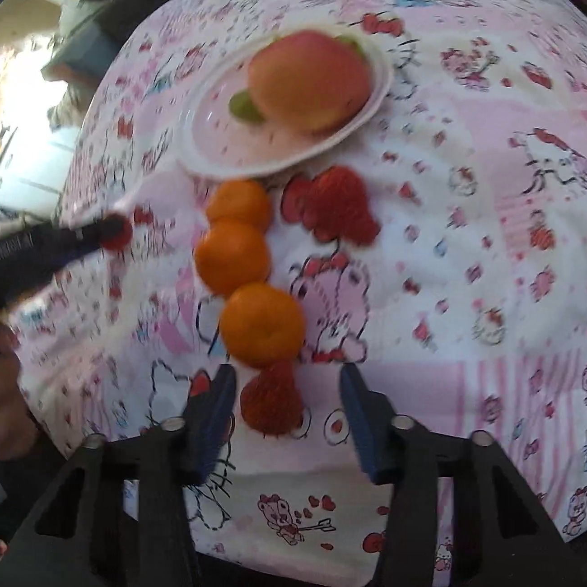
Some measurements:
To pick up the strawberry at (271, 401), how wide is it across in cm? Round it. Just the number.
3
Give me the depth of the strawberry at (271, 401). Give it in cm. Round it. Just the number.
12
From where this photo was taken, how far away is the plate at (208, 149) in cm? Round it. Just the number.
21
